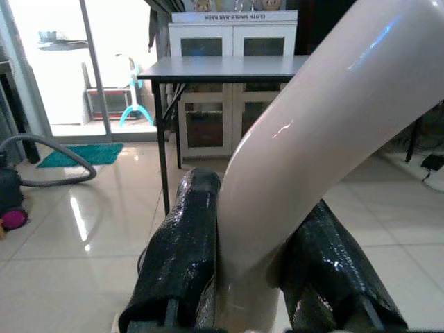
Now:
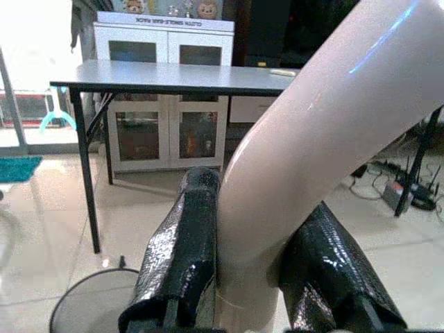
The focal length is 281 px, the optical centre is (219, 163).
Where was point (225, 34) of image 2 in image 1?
[288, 24]
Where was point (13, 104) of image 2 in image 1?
[103, 99]
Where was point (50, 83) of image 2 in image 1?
[136, 77]
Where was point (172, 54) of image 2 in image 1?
[237, 47]
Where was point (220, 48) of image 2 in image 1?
[283, 39]
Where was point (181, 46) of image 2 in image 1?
[245, 39]
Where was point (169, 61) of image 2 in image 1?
[234, 53]
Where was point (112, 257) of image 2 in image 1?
hidden
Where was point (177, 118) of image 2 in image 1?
[240, 108]
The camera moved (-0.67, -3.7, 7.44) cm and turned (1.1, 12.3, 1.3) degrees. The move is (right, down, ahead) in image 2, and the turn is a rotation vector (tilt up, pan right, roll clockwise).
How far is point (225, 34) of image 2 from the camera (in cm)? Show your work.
In image 1: (288, 24)
Lens distortion: small
With the camera's turn undone = (288, 24) rotated by (-1.1, -12.3, -1.3) degrees = (223, 34)
Parallax in x = 223 - 225 = -2 px, too small to triangulate
Depth by eye ≈ 132.1 cm
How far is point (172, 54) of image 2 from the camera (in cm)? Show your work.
In image 1: (237, 47)
Lens distortion: small
With the camera's turn undone = (237, 47) rotated by (-1.1, -12.3, -1.3) degrees = (174, 52)
Parallax in x = 174 - 172 = 2 px, too small to triangulate
Depth by eye ≈ 128.8 cm
